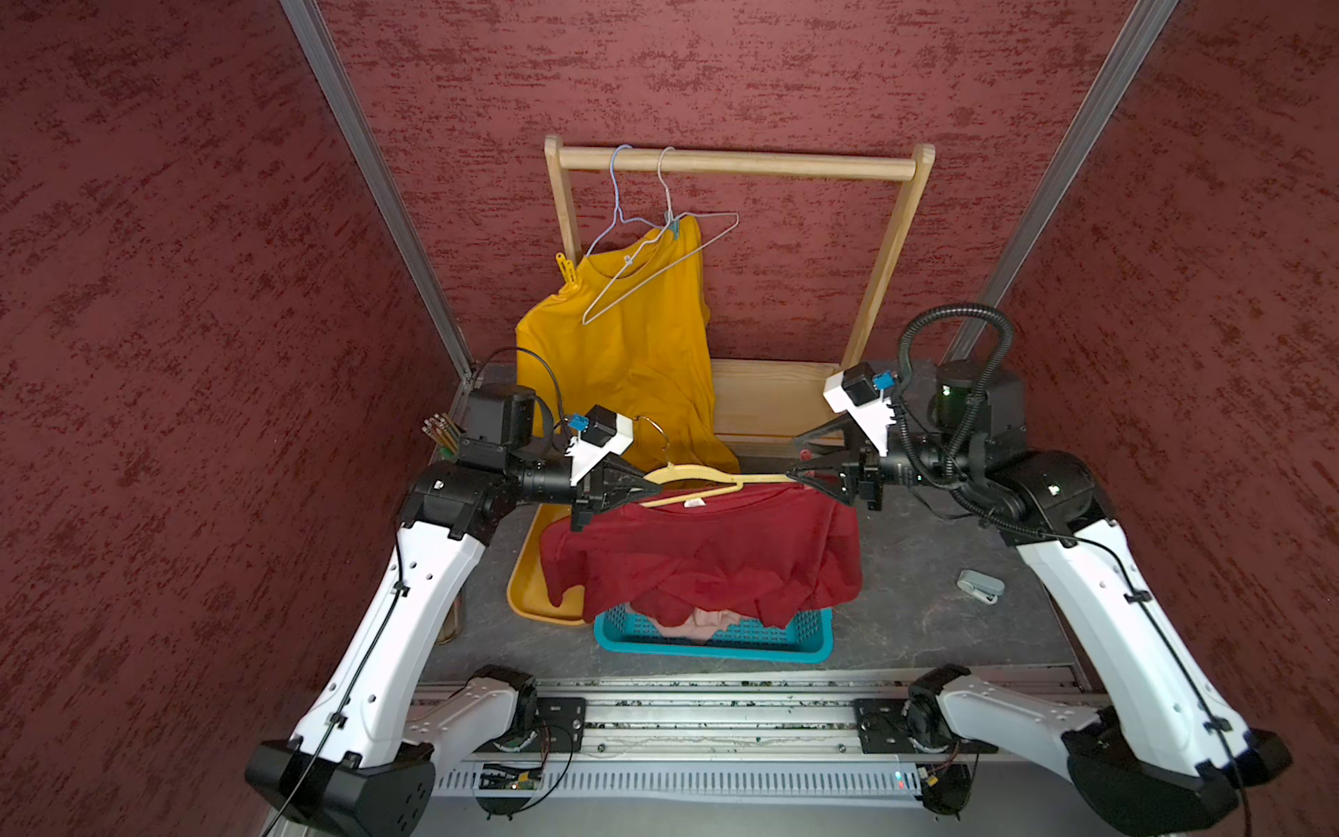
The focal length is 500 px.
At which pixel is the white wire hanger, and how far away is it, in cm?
(692, 252), 91.4 cm
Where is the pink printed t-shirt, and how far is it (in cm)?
(702, 625), 80.8 cm
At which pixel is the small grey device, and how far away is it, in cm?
(972, 584), 87.8 cm
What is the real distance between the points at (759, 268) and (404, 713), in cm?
91.8
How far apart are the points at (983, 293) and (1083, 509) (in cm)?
80.0
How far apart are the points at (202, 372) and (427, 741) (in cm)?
49.1
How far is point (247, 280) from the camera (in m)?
0.645
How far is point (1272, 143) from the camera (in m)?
0.584
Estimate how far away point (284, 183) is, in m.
0.704
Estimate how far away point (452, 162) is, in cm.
88.8
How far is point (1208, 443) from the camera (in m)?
0.650
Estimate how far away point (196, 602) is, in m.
0.584
